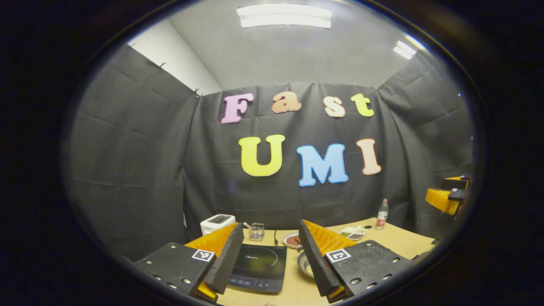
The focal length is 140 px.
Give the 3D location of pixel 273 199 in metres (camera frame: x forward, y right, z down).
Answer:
(0.952, 0.009, 0.367)

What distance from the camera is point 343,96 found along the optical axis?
1.109 metres

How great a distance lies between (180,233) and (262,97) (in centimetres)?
159.5

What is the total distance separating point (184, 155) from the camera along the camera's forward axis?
1065 millimetres

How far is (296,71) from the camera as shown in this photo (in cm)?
227.4

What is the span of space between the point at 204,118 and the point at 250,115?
49.6cm

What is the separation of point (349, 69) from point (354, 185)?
8.524 ft

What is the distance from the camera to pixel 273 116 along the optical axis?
112.9cm

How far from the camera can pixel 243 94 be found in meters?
1.272

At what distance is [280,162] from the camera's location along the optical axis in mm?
1003

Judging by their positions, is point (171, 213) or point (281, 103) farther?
point (281, 103)

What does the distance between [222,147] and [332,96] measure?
117.2cm

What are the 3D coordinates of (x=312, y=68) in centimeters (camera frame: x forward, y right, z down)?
(211.0, 81.1, -200.8)

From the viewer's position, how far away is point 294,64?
6.897 feet

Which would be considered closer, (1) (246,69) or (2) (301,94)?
(2) (301,94)

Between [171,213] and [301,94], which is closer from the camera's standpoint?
[171,213]

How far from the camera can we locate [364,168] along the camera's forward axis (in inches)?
35.91

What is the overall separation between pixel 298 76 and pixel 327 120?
205.8cm

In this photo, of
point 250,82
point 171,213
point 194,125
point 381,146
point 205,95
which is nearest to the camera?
point 171,213

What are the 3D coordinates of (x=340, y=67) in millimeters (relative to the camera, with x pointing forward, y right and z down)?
(1890, 1365, -1990)

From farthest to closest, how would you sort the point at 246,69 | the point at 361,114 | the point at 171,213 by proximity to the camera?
the point at 246,69, the point at 361,114, the point at 171,213

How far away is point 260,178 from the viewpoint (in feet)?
3.253

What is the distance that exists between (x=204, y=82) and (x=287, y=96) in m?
1.962
